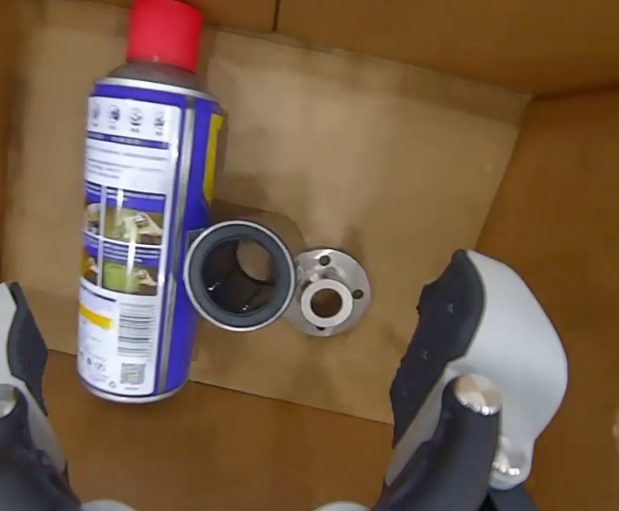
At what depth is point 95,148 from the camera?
0.551ft

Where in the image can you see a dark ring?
[237,282]

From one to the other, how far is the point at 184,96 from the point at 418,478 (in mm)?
156

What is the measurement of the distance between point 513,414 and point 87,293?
17.7 centimetres

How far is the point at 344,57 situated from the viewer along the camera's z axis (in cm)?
22.9

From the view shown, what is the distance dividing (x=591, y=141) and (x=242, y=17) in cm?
17.2

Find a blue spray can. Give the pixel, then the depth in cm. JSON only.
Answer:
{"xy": [136, 225], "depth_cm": 17.2}

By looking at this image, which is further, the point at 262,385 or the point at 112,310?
the point at 262,385

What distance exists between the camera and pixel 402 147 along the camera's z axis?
24.5cm

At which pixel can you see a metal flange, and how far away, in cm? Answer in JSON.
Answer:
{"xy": [330, 294], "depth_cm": 24.8}

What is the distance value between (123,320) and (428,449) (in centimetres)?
15.4

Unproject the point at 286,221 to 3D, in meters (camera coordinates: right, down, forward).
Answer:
(-0.015, -0.018, 0.231)

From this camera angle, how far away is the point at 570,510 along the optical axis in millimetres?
166

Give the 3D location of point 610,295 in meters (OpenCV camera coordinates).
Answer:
(0.118, 0.016, 0.178)

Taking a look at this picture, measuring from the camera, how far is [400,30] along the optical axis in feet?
0.60

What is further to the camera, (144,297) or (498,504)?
(144,297)

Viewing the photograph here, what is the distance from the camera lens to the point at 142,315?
0.606ft

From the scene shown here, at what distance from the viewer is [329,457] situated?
24.2cm

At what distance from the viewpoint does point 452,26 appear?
0.17 metres

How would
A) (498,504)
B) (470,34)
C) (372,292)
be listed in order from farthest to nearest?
1. (372,292)
2. (470,34)
3. (498,504)
